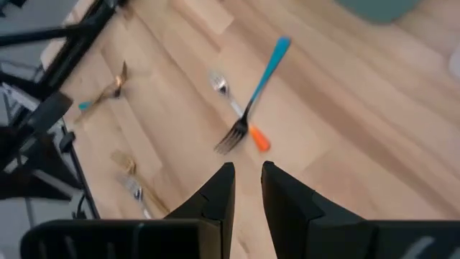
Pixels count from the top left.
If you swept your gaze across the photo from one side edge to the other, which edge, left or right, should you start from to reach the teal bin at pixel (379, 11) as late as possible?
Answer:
Left.
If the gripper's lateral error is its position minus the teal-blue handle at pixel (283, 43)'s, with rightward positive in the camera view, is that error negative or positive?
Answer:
Negative.
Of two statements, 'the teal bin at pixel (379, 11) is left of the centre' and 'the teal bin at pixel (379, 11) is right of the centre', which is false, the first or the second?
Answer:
The first.
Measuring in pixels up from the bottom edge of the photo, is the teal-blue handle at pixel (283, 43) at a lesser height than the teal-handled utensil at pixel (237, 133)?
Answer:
No.
